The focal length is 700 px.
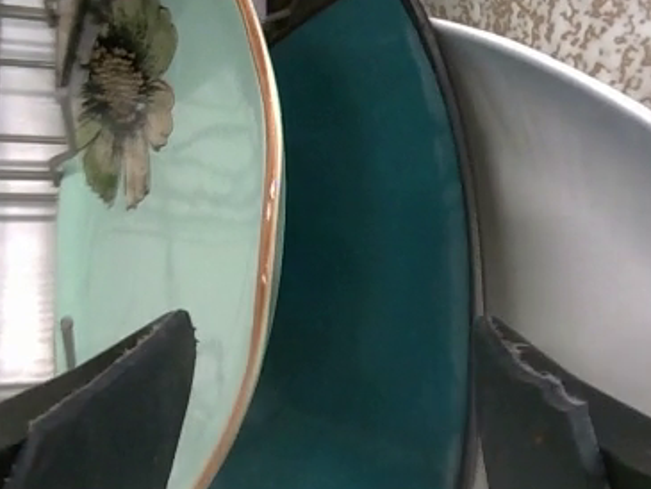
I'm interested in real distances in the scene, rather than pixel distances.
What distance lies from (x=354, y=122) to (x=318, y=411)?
0.093m

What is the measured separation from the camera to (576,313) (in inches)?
7.01

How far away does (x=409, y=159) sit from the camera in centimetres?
20.0

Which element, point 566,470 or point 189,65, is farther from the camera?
point 189,65

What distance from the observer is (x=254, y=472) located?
0.817 feet

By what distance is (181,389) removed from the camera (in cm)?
14.1

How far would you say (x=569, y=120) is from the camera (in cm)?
16.2

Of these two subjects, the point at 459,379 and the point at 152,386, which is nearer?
the point at 152,386

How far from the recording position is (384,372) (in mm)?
201

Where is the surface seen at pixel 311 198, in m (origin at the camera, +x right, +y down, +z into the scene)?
(-0.005, -0.015, 0.238)

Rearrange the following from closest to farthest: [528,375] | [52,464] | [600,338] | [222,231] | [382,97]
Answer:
[52,464]
[528,375]
[600,338]
[222,231]
[382,97]

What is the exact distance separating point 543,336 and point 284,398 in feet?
0.311

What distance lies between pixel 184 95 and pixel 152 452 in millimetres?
128

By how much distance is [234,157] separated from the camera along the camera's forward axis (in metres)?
0.189

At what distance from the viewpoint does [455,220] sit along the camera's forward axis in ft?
0.605

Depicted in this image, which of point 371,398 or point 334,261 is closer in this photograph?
point 371,398

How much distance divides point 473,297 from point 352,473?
70 millimetres

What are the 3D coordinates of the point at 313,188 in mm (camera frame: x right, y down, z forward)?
(-4, -19, 237)

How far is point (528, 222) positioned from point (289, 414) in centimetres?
10.4

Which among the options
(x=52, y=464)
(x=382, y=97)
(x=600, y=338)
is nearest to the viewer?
(x=52, y=464)

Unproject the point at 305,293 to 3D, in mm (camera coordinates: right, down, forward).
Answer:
(-6, 17, 236)

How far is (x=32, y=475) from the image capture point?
7.7 centimetres

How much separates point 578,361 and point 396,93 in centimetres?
9.2
